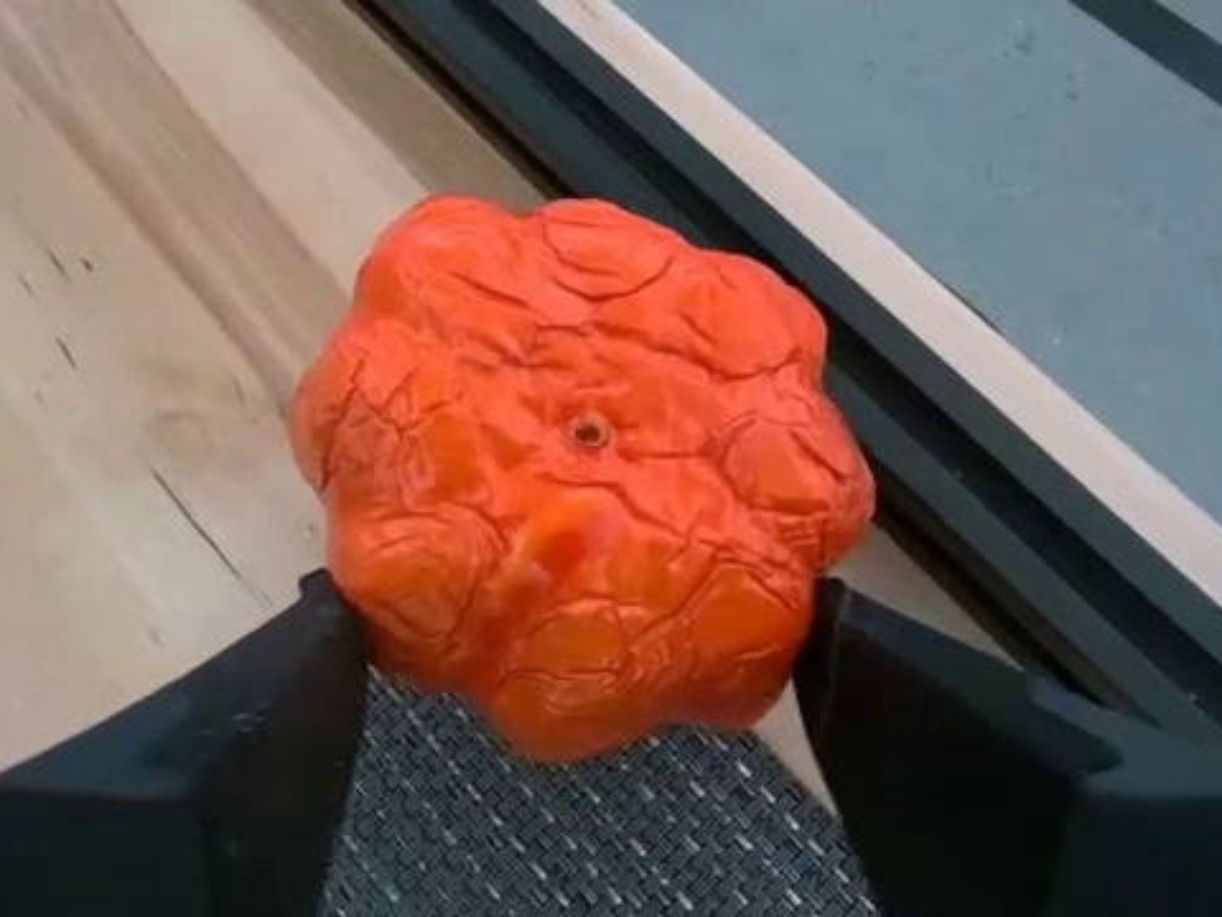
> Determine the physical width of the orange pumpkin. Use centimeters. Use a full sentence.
The orange pumpkin has a width of 6.2 cm.
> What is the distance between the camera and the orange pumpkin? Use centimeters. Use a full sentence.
The distance from the camera to the orange pumpkin is 9.3 cm.
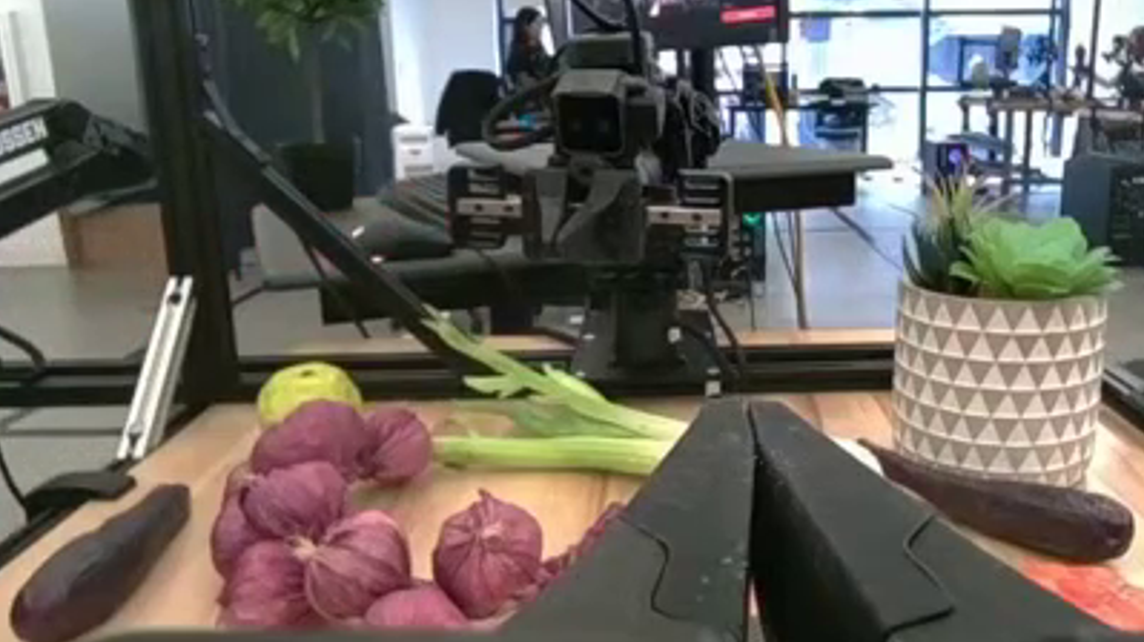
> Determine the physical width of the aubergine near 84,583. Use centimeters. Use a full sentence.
The aubergine near 84,583 has a width of 4.1 cm.
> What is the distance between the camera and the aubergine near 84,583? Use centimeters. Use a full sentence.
The distance from the camera to the aubergine near 84,583 is 45.0 cm.
